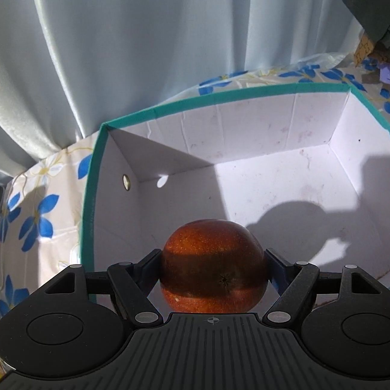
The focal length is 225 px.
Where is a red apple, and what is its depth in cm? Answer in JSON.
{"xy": [213, 267], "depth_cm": 10.9}
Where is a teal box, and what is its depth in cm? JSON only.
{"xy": [90, 210], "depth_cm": 15.7}
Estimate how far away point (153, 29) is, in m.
0.272
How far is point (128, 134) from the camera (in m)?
0.218
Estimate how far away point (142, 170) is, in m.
0.273
